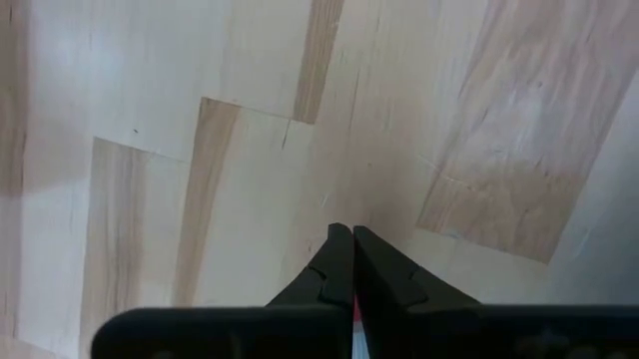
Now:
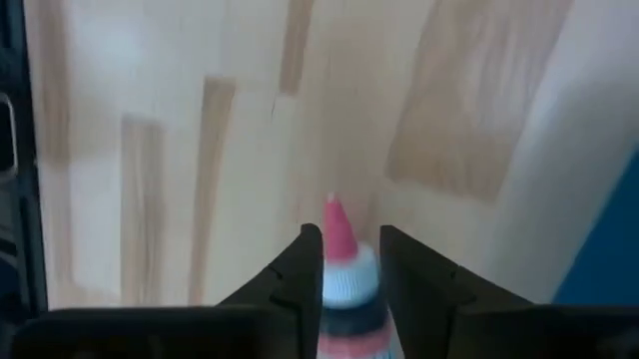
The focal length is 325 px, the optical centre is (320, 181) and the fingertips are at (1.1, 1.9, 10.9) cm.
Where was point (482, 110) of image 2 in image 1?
[541, 150]
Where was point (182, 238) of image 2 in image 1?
[160, 284]
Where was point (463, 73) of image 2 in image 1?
[519, 108]
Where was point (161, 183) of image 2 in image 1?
[139, 222]
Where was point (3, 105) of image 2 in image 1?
out of view
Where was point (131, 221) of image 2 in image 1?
[97, 265]
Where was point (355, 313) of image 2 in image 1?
out of view
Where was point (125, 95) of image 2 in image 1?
[99, 116]
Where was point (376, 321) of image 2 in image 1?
out of view
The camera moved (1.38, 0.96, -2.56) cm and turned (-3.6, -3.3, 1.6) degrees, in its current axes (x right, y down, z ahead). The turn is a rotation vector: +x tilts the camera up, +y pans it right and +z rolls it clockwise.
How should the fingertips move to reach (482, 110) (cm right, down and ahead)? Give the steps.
In image 1: (541, 150)
Lens distortion: small
Without the rotation = (541, 150) rotated by (3.6, 3.3, -1.6) degrees = (570, 121)
Disparity in x = 570 − 482 = 88 px
Pixels from centre = 570 − 320 = 250 px
Depth = (focal length × move right − pixels from centre × move ahead) / disparity = (325 × 1.38 − 250 × (-2.56)) / 88 = (448.5 − (-640)) / 88 = 1088.5 / 88 = 12.4 cm
Right of the camera = (x − centre x) × depth / focal length = (482 − 320) × 12.4 / 325 = 6.2 cm
Down from the camera = (y − centre y) × depth / focal length = (110 − 181) × 12.4 / 325 = -2.7 cm
Offset = (right, down, depth) − fingertips = (6.2, -2.7, 12.4) − (1.1, 1.9, 10.9) = (5.1, -4.6, 1.5) cm
Between the fingers? no
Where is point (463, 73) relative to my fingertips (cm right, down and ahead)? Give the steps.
In image 1: (519, 108)
Lens distortion: small
Without the rotation = (519, 108) rotated by (3.6, 3.3, -1.6) degrees = (547, 77)
Disparity in x = 547 − 463 = 84 px
Pixels from centre = 547 − 320 = 227 px
Depth = (focal length × move right − pixels from centre × move ahead) / disparity = (325 × 1.38 − 227 × (-2.56)) / 84 = (448.5 − (-581.12)) / 84 = 1029.62 / 84 = 12.3 cm
Right of the camera = (x − centre x) × depth / focal length = (463 − 320) × 12.3 / 325 = 5.4 cm
Down from the camera = (y − centre y) × depth / focal length = (73 − 181) × 12.3 / 325 = -4.1 cm
Offset = (right, down, depth) − fingertips = (5.4, -4.1, 12.3) − (1.1, 1.9, 10.9) = (4.3, -6.0, 1.4) cm
Between the fingers? no
